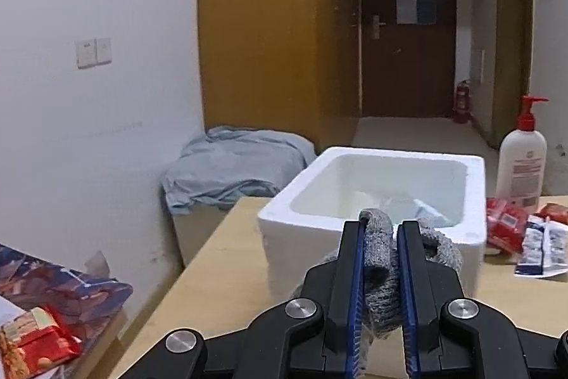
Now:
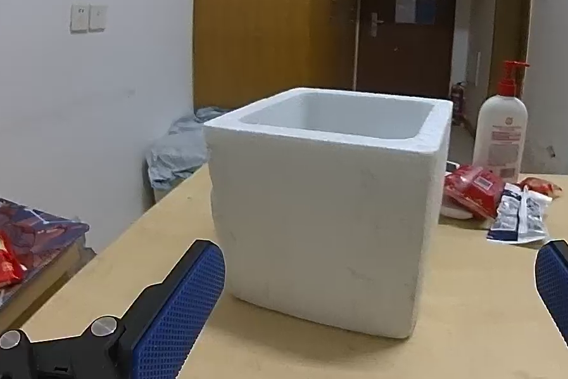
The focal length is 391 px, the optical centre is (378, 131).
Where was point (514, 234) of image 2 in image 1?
[540, 268]
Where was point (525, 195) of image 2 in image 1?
[548, 227]
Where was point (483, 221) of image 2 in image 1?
[510, 256]
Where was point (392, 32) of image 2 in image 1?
[395, 33]
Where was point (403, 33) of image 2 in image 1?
[406, 34]
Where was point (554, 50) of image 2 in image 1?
[559, 49]
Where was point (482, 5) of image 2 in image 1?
[483, 3]
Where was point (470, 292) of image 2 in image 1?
hidden
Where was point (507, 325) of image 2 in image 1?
hidden
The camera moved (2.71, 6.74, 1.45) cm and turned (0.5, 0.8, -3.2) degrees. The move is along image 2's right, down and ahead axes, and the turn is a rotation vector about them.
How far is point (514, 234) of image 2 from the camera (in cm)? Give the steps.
Match in image 1: (540, 268)
Lens distortion: too large to triangulate
Depth ≈ 43.5 cm
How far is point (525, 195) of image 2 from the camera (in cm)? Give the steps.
Match in image 1: (548, 227)
Lens distortion: too large to triangulate
Depth ≈ 49.8 cm
